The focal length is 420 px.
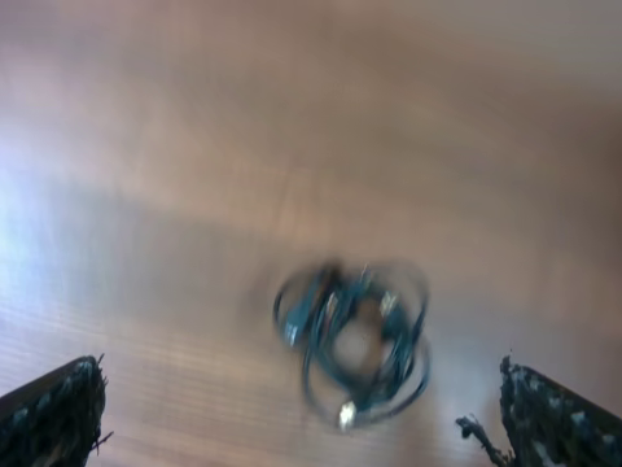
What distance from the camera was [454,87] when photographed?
1.868 ft

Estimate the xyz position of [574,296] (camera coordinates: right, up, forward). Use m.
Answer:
(0.355, -0.085, 0.562)

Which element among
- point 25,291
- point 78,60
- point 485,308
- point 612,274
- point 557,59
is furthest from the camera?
point 557,59

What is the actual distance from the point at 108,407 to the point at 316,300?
8.63 inches

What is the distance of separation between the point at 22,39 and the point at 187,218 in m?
0.24

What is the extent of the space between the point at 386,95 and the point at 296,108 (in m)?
0.12

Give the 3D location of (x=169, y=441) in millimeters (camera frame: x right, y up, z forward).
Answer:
(-129, -190, 380)

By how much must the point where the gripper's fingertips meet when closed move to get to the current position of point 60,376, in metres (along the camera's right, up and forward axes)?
(-0.047, 0.007, -0.016)

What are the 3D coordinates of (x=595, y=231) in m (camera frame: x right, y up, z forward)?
(0.408, 0.003, 0.599)

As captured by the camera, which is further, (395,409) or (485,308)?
(485,308)

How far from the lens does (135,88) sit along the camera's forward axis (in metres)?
0.43

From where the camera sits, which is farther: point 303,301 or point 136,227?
point 303,301

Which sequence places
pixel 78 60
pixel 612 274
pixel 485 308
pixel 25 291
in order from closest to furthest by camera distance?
pixel 25 291, pixel 78 60, pixel 485 308, pixel 612 274

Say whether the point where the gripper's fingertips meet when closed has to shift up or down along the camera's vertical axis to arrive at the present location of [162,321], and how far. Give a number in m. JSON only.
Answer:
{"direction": "down", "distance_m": 0.049}

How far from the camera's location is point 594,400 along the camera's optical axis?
539 mm

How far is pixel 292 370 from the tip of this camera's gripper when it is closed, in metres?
0.35

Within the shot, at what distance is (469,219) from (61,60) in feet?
1.61

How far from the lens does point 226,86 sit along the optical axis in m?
0.47

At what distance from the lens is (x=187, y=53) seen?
460mm

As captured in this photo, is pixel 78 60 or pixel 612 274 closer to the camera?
pixel 78 60

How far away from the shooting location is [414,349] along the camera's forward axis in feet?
1.55

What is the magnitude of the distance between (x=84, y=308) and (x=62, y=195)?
108 mm

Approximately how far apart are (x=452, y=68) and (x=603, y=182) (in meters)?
0.29

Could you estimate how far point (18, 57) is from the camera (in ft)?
1.33

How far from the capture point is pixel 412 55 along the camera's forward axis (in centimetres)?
55.8

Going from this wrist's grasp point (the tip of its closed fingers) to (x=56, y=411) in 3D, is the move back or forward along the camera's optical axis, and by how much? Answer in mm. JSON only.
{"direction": "back", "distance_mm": 18}

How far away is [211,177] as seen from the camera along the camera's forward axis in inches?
17.36
